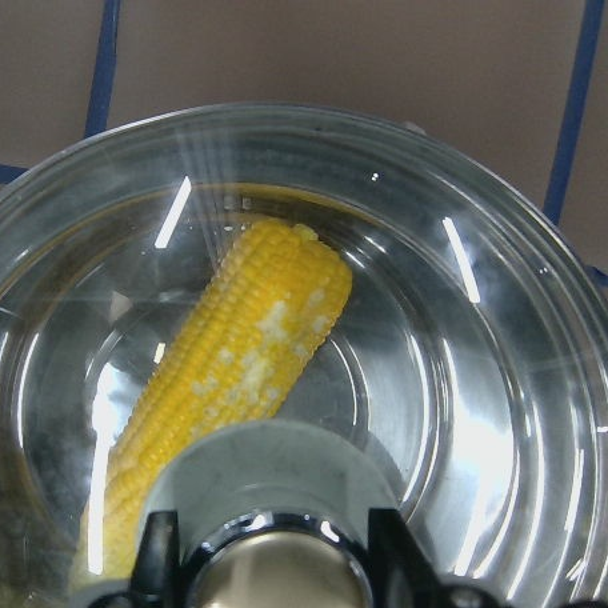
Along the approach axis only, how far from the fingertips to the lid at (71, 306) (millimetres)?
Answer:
119 mm more.
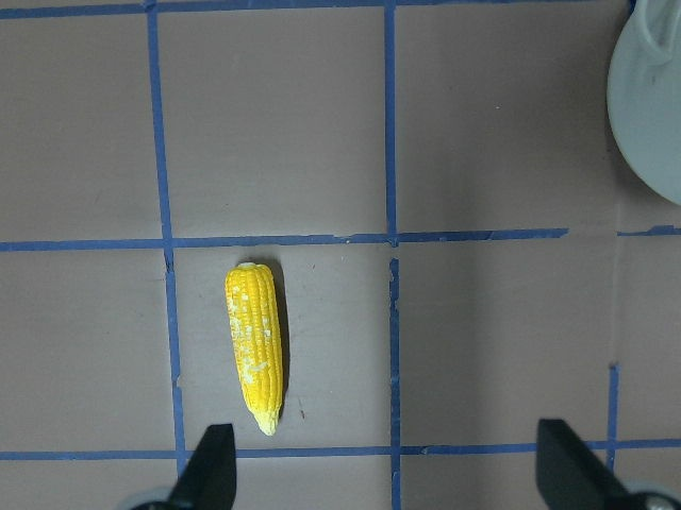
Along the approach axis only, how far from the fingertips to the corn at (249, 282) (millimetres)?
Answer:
328 mm more.
